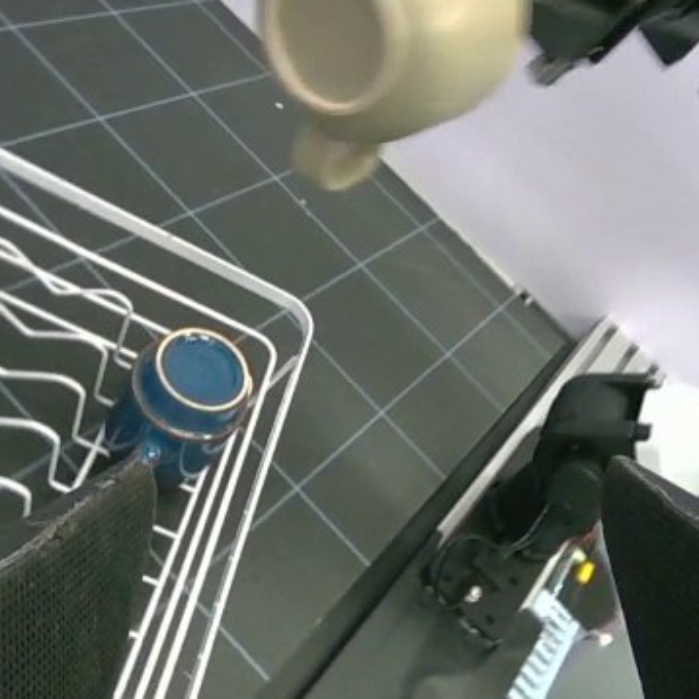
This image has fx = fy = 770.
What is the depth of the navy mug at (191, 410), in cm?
38.5
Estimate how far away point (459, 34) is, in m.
0.189
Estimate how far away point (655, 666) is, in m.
0.114
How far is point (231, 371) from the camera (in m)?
0.402
